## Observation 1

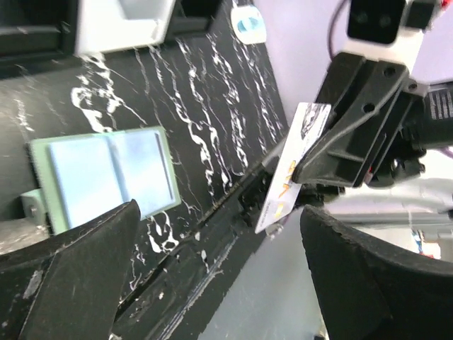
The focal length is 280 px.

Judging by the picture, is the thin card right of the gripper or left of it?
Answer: Right.
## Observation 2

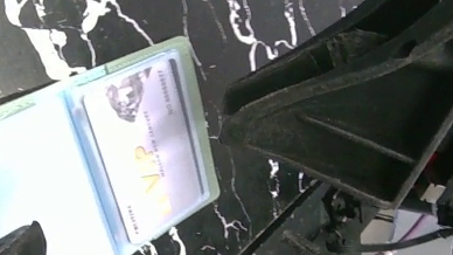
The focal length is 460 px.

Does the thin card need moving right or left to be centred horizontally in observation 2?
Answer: Right.
